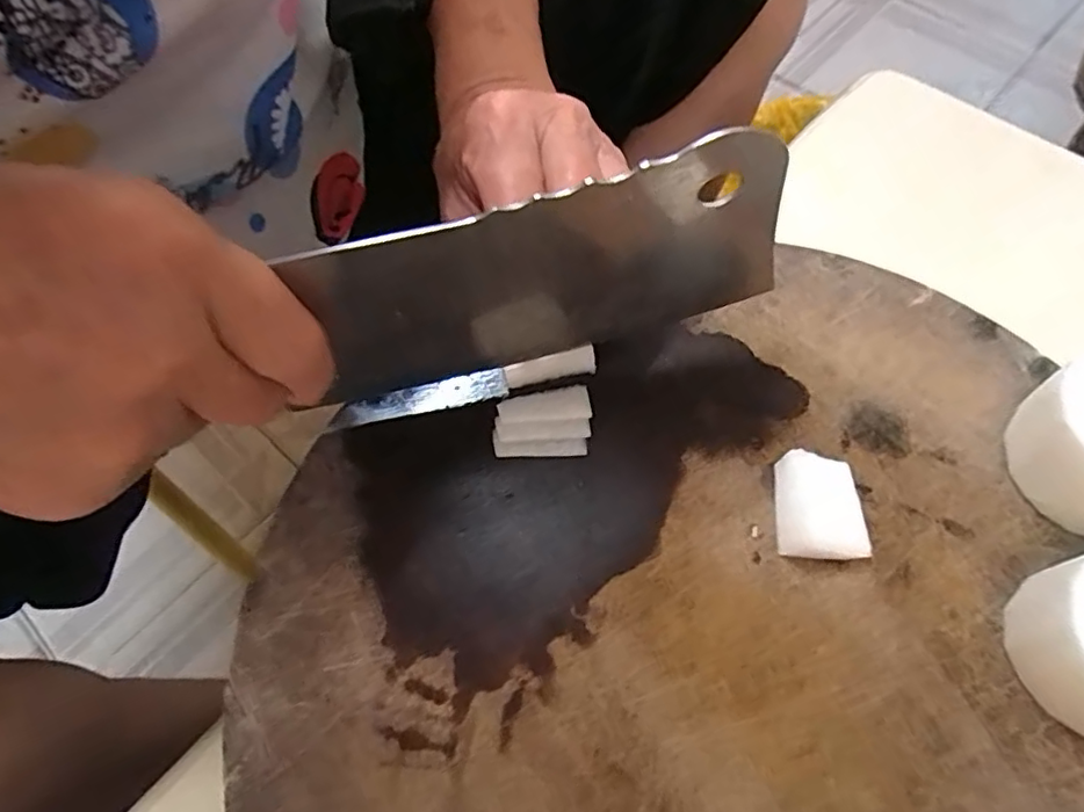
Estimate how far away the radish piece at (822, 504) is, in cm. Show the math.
Endpoints: (815, 453), (816, 560)
True size ~ 3.5 cm
Size in pixels = sqrt((816 - 815)**2 + (560 - 453)**2) = 107 px
Focal length ~ 660 px
Depth = focal length * true size / size in pixels = 660 * 3.5 / 107 = 21.6 cm
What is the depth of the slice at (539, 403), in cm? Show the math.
Endpoints: (497, 406), (590, 401)
True size ~ 3.3 cm
Size in pixels = sqrt((590 - 497)**2 + (406 - 401)**2) = 93 px
Depth = focal length * true size / size in pixels = 660 * 3.3 / 93 = 23.4 cm
